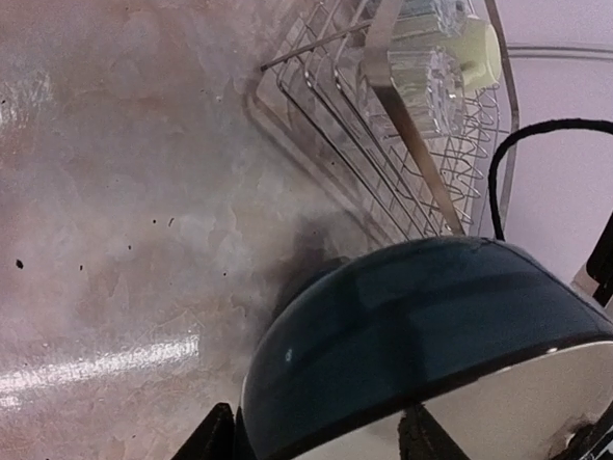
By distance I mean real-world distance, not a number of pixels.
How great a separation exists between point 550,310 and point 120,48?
21.5 cm

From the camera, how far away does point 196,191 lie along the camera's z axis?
0.221 m

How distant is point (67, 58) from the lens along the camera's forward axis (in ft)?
0.471

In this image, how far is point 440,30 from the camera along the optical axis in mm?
230

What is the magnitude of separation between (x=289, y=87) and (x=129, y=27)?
13.4 cm

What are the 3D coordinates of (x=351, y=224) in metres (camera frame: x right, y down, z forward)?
(0.044, -0.005, 0.359)

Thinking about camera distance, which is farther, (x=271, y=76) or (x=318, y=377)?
(x=271, y=76)

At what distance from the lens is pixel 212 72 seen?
214 millimetres

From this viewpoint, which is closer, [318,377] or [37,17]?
[318,377]

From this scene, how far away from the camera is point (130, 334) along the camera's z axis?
194 millimetres

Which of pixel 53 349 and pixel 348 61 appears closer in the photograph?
pixel 53 349

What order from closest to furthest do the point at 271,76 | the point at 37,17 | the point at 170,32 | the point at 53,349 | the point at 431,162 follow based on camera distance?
1. the point at 37,17
2. the point at 53,349
3. the point at 170,32
4. the point at 431,162
5. the point at 271,76

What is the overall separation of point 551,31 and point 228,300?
2.678ft

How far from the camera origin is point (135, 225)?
0.627 feet

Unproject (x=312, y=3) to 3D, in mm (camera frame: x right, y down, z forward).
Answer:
(4, -193, 273)

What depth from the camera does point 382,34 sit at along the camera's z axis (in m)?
0.161

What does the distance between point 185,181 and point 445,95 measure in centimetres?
17.7

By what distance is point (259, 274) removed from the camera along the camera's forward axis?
0.891ft

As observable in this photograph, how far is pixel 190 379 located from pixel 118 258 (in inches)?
4.02

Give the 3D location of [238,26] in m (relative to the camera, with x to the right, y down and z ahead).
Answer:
(-0.047, -0.139, 0.222)

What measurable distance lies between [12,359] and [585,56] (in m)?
1.013

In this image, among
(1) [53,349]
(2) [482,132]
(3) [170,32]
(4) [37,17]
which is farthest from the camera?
(2) [482,132]

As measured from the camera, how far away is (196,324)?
0.760 feet
